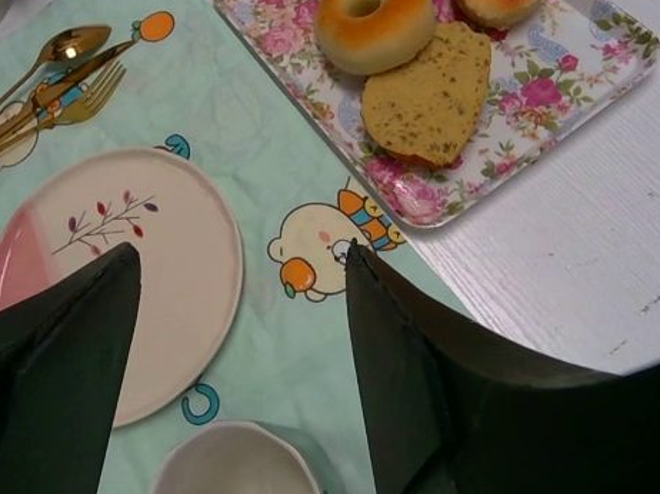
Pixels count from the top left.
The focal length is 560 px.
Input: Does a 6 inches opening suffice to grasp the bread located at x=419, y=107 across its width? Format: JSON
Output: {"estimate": true}
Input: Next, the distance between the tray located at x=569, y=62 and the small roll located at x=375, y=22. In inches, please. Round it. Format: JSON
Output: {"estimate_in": 6}
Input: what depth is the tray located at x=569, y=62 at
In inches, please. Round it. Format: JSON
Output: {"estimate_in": 15}
